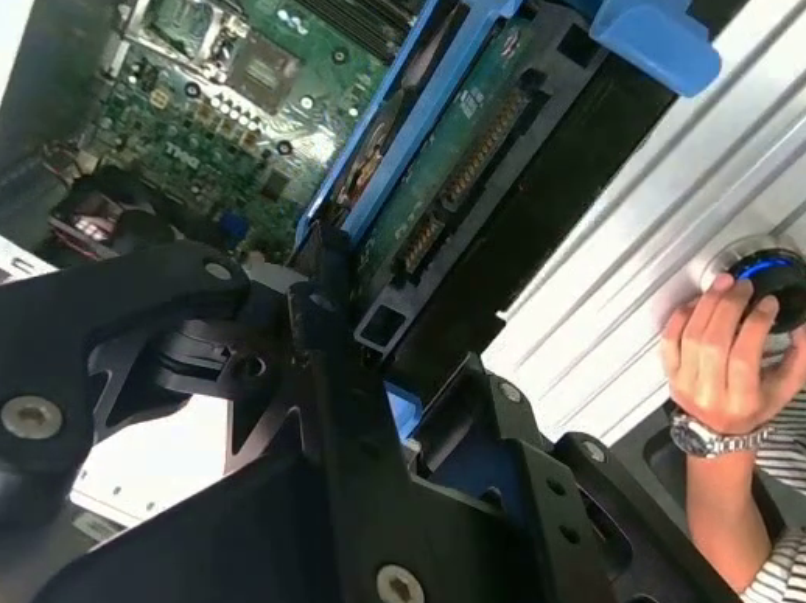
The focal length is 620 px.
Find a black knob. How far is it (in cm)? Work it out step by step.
Position in the image: (775, 271)
Edge pixels: (759, 253), (799, 325)
Size in the image = √((799 − 759)² + (325 − 253)²) = 82 px
Physical size ≈ 6.0 cm
Distance from the camera = focal length × physical size / size in the image = 620 × 6.0 / 82 = 45.4 cm
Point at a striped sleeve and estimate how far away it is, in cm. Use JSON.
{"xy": [797, 591], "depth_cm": 62.1}
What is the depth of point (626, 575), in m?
0.098
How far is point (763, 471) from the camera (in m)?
0.805
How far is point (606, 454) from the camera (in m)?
0.118
